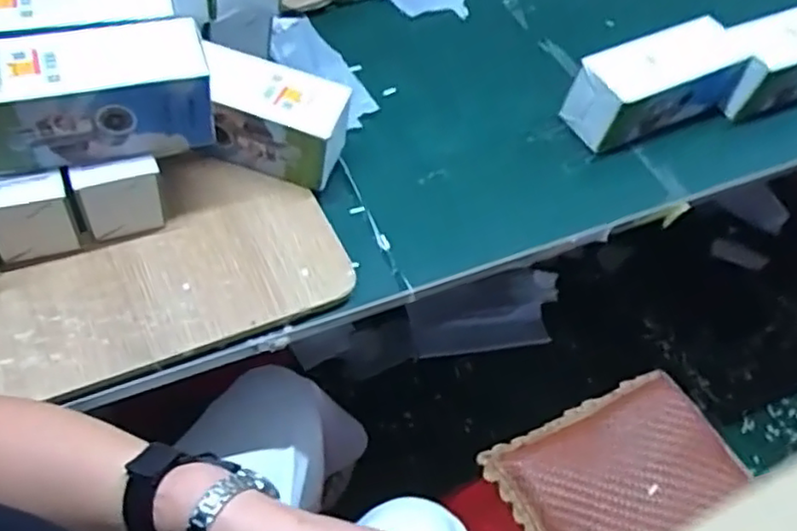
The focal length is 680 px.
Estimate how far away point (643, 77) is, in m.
0.697
